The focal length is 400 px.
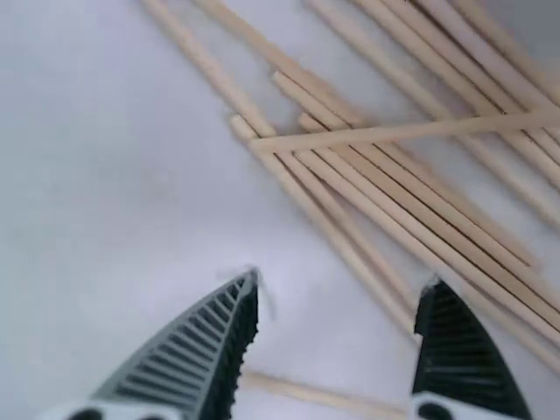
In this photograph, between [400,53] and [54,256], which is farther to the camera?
[54,256]

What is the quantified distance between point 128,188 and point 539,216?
0.491ft

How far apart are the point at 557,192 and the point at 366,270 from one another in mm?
73

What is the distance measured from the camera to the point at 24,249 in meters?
0.15

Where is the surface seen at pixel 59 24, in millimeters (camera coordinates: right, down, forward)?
(-67, -57, 126)

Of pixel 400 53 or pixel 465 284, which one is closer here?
pixel 400 53

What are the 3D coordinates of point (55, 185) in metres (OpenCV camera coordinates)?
(-0.077, -0.007, 0.143)

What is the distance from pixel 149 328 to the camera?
16.4cm

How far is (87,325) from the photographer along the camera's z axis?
6.44 inches

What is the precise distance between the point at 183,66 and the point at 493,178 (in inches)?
4.46

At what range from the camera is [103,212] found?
0.15 metres

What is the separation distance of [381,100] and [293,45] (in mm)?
33

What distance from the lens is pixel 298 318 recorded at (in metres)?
0.16

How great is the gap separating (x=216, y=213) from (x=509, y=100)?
0.349ft

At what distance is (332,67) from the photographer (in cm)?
12.8

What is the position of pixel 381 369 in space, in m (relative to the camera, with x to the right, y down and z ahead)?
(0.047, 0.071, 0.172)

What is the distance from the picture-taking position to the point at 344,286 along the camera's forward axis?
0.16 m

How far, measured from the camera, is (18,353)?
168 mm

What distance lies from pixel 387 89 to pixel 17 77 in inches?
4.78

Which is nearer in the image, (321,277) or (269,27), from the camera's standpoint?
(269,27)

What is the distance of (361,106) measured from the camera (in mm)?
131
